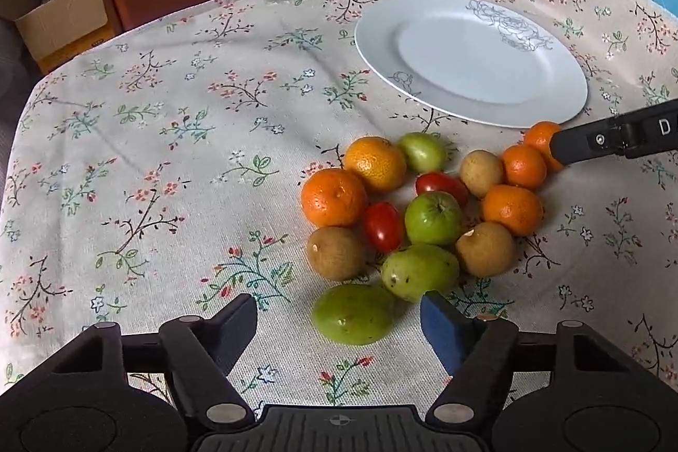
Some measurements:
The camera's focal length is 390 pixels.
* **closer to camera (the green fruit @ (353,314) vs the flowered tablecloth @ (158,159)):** the green fruit
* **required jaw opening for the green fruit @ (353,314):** 36 mm
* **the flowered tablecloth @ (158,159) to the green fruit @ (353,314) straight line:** 172 mm
